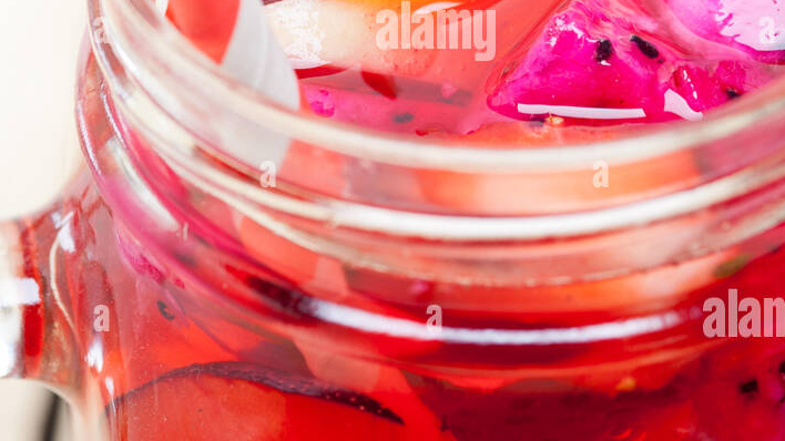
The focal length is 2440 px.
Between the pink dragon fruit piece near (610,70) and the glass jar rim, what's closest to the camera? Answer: glass jar rim
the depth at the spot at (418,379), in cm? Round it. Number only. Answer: 20
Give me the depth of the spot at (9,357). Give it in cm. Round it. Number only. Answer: 22
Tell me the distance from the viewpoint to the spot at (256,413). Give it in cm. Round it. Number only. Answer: 21
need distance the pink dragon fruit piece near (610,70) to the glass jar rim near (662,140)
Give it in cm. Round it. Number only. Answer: 3
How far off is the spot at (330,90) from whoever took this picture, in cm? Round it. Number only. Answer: 22
